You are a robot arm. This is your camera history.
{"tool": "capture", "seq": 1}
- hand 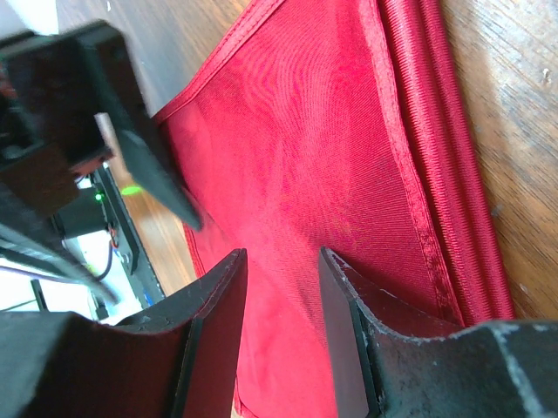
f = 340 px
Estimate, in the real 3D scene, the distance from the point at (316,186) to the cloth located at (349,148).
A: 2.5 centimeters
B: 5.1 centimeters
A
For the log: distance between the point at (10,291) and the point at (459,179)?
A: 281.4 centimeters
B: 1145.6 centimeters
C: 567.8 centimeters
A
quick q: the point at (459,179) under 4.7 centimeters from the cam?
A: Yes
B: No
B
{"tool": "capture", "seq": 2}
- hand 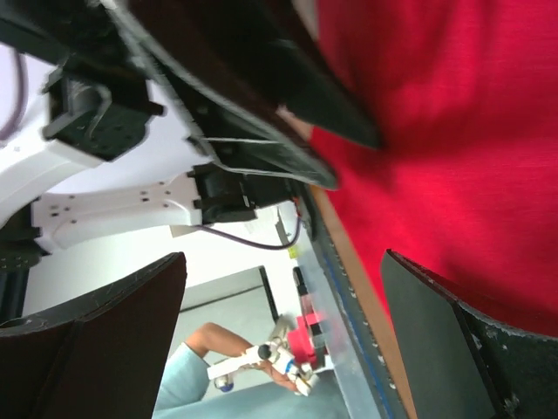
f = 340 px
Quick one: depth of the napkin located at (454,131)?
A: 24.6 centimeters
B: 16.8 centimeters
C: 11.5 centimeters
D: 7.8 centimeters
C
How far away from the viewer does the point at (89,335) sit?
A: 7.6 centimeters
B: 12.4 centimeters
A
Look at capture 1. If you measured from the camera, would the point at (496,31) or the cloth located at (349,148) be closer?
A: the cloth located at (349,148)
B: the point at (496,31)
B
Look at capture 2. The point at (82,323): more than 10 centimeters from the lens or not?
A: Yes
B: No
B
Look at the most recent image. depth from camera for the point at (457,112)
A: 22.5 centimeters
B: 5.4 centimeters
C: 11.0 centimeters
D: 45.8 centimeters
C
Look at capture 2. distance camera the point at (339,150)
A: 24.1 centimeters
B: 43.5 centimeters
A
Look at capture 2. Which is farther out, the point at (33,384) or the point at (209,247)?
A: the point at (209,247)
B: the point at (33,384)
A
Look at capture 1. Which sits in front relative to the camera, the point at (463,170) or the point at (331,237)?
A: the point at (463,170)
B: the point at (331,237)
A
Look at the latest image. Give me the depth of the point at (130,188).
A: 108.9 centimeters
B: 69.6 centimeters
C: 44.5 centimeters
C
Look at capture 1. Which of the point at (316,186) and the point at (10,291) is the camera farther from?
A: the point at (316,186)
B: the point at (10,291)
B
